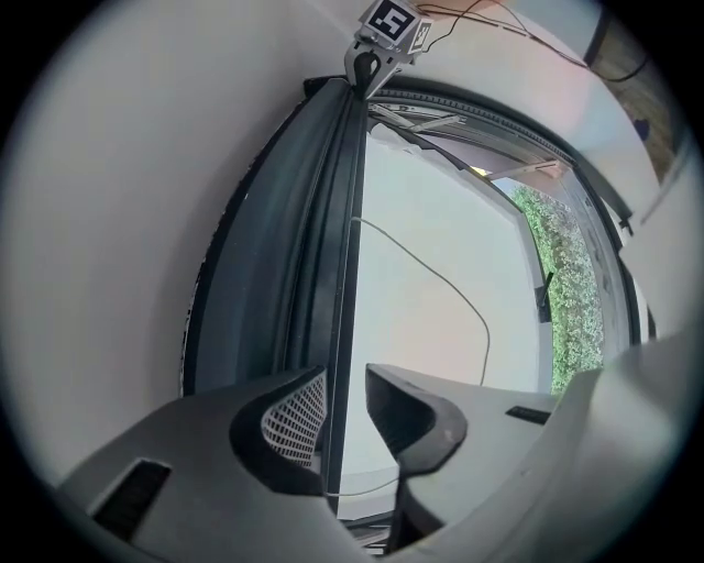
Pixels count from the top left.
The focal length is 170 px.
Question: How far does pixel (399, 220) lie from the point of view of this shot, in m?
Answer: Depth: 0.303m.

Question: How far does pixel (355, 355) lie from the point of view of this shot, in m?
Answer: Depth: 0.213m.

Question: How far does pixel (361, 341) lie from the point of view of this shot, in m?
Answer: Depth: 0.221m.

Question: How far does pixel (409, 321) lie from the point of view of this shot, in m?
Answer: Depth: 0.250m.

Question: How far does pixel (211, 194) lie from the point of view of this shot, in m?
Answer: Depth: 0.143m.

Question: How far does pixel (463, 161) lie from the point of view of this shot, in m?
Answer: Depth: 0.413m.

